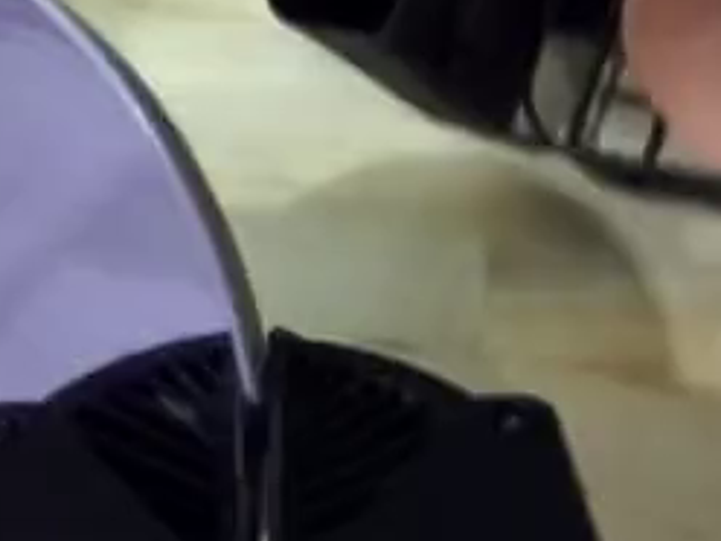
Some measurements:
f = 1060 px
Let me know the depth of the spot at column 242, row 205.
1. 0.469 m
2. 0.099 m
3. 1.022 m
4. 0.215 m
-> 1
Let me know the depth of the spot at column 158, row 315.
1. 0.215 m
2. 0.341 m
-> 1
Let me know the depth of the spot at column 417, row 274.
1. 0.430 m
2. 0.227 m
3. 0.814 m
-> 1
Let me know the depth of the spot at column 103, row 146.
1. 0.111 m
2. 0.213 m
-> 2
